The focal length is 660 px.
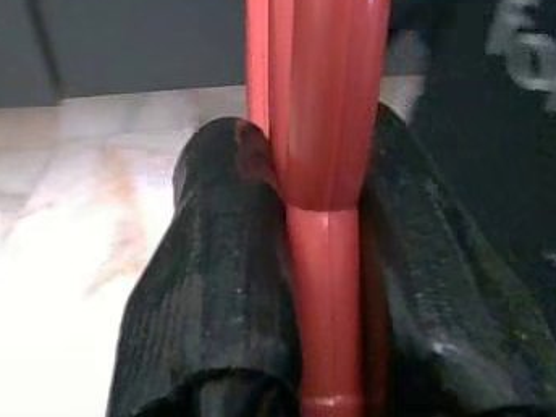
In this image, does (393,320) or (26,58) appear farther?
(26,58)

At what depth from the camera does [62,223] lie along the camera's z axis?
937 millimetres

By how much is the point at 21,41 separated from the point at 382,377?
731mm

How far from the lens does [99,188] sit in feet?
3.201

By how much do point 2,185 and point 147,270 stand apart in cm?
100.3

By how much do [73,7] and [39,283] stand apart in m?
0.400

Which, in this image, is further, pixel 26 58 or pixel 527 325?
pixel 26 58

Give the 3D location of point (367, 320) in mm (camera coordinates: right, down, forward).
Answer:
(9, 11, 66)

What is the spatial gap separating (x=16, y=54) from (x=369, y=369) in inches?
29.24

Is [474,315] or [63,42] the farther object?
[63,42]

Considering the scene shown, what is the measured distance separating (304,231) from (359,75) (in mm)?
17

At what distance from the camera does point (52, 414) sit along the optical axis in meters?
0.777

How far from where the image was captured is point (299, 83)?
0.062 m

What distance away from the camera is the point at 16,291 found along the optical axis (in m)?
0.870

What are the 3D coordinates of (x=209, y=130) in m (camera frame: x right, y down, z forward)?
(-0.009, -0.010, 0.082)

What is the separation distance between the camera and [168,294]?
0.059m

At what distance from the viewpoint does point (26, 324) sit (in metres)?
0.845

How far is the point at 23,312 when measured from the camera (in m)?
0.854

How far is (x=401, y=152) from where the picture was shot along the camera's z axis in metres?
0.073

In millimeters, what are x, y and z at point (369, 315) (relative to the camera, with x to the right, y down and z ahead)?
(9, 10, 66)
